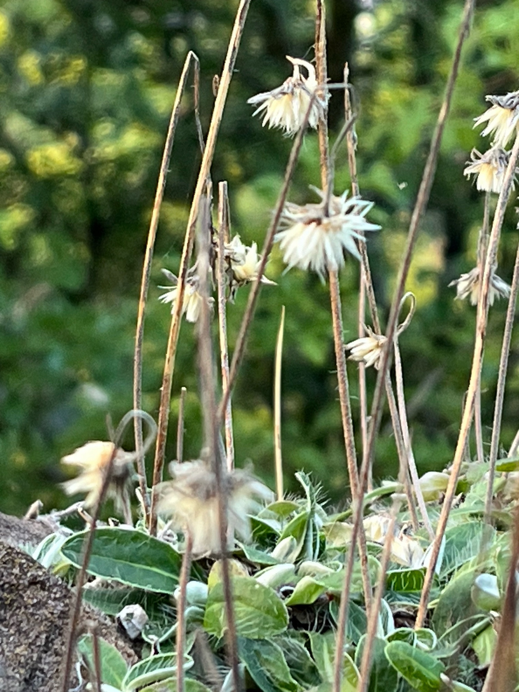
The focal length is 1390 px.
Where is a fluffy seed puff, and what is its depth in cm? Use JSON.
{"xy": [202, 502], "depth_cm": 27.9}
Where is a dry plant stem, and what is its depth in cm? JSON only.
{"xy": [147, 275], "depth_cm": 38.8}
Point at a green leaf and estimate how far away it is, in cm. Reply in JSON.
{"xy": [128, 557], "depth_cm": 35.7}
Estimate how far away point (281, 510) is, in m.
0.431
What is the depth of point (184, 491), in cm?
27.9
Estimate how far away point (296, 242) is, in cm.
28.8
